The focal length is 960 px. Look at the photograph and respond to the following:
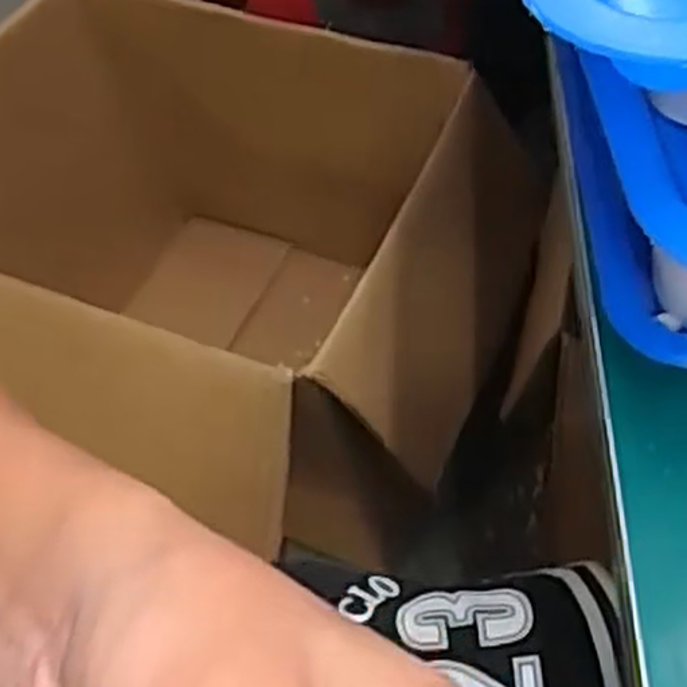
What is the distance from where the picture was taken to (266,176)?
1.19 metres

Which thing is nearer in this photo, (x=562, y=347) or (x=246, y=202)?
(x=562, y=347)

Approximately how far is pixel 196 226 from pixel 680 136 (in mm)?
1129

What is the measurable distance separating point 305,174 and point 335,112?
138 millimetres

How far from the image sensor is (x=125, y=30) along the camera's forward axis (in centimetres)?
106.8

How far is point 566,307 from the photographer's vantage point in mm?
682

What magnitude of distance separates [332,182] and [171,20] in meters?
0.26

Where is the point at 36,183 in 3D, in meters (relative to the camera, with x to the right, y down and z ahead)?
(-0.403, -0.219, 1.330)

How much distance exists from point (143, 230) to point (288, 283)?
251mm

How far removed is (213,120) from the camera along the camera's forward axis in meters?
1.14

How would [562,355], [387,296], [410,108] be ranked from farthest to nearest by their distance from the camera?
[410,108], [387,296], [562,355]

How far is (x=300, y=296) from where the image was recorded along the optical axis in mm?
1241

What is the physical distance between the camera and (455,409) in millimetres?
820

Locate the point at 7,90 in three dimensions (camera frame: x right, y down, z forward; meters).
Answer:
(-0.405, -0.312, 1.206)

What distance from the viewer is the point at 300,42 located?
949 millimetres

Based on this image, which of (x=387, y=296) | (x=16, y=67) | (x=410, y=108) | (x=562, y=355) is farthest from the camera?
(x=16, y=67)

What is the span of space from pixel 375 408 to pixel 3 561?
51.5cm

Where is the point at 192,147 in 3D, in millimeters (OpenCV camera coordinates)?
(-184, -246, 1200)

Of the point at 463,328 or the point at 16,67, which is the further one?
the point at 16,67

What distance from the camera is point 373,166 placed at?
1.08 m

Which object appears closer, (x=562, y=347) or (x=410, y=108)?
(x=562, y=347)

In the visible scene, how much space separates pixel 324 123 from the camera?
3.441 feet

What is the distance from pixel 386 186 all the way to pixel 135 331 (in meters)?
0.44
